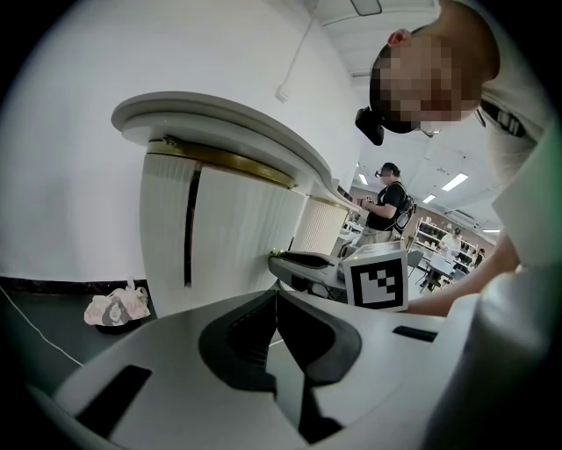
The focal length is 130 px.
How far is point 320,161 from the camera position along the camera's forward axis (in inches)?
6.28

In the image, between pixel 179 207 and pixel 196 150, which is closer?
pixel 196 150

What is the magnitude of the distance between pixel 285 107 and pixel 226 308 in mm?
1081

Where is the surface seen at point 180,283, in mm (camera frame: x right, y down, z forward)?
(-191, 111, 210)

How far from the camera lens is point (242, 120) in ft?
0.313

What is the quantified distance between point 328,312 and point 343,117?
196.0cm

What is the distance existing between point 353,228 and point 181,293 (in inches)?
187.36

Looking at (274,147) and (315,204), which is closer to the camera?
(274,147)

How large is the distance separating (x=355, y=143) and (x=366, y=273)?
7.903 ft

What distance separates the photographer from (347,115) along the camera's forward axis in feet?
4.230

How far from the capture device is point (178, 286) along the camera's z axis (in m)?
0.209

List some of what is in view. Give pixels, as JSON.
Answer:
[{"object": "person", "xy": [386, 198]}, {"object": "small bag", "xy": [115, 308]}]

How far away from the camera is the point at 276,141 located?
12.7 cm

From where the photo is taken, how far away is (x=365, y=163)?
3911 mm

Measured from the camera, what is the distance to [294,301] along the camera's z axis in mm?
86

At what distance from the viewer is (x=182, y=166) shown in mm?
152

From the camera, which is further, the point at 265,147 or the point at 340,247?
the point at 340,247

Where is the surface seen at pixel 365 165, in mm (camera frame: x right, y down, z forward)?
(3115, -2193, 4038)
